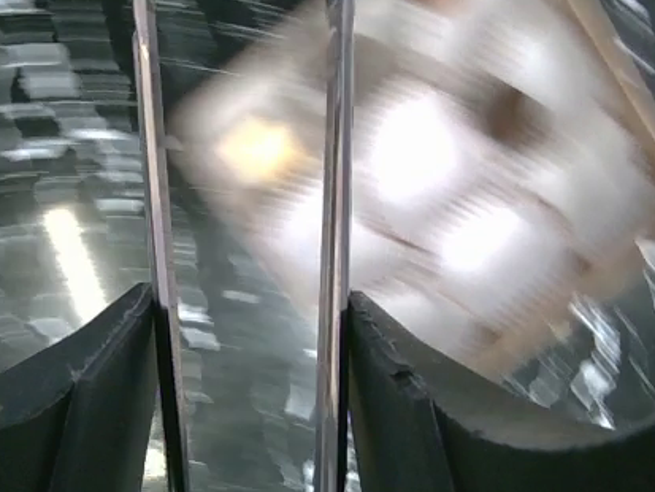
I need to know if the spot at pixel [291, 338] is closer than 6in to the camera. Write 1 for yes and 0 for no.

0

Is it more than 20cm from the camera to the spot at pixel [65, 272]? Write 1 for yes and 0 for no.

1

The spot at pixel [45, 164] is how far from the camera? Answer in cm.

30.5cm.

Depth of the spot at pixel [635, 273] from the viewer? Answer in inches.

15.1in.

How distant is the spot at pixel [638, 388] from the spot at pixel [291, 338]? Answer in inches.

8.6in.

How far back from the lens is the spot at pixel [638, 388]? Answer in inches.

15.7in.

